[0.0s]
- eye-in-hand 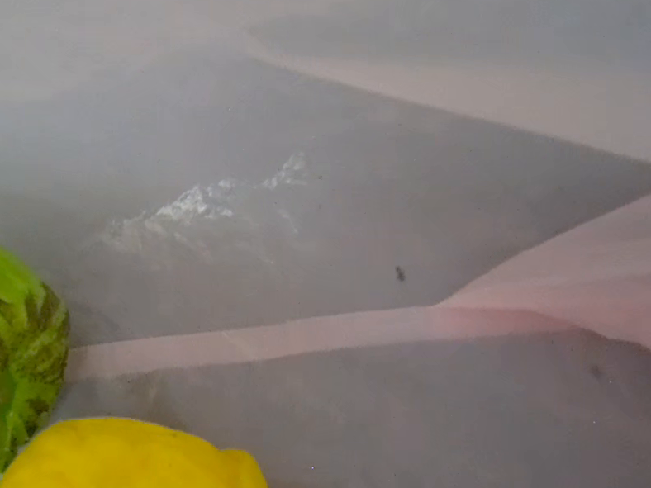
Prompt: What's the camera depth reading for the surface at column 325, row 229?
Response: Approx. 0.183 m.

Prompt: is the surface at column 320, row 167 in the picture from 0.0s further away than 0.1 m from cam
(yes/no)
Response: Yes.

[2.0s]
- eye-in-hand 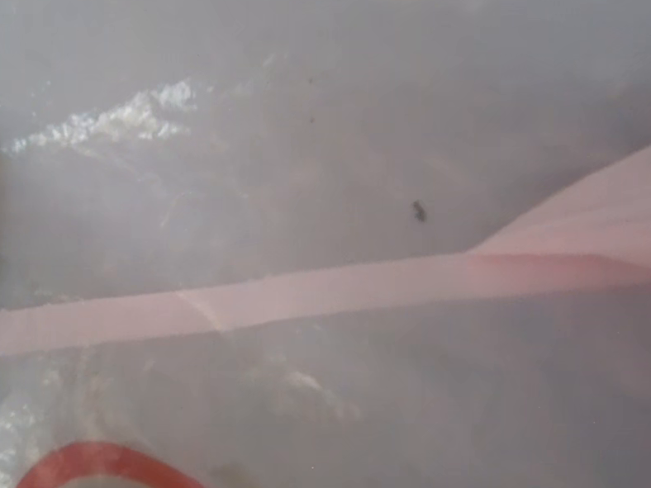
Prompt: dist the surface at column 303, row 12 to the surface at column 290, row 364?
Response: Approx. 0.077 m.

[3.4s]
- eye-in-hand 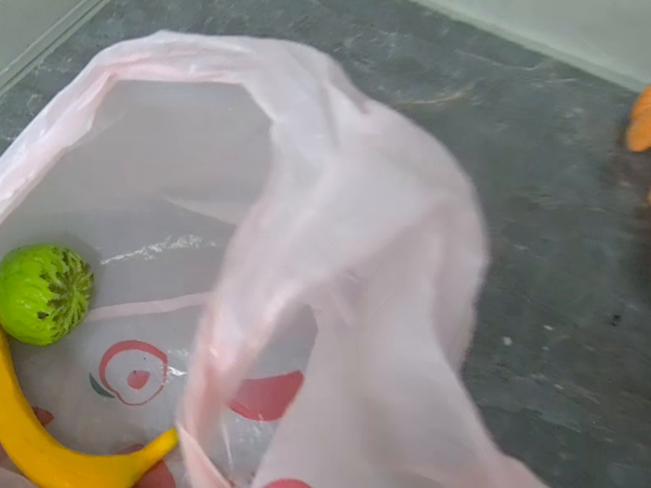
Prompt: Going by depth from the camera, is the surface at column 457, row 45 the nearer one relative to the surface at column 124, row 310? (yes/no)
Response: No.

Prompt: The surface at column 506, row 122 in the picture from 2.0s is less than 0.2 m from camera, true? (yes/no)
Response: Yes.

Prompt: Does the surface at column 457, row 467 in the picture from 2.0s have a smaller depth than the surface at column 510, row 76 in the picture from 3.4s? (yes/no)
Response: Yes.

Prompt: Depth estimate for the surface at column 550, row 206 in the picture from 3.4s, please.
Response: Approx. 0.476 m.

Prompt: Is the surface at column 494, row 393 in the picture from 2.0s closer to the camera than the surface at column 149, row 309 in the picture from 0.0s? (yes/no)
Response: Yes.

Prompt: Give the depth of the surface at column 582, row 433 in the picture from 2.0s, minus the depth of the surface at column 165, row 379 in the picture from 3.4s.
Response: -0.248 m.

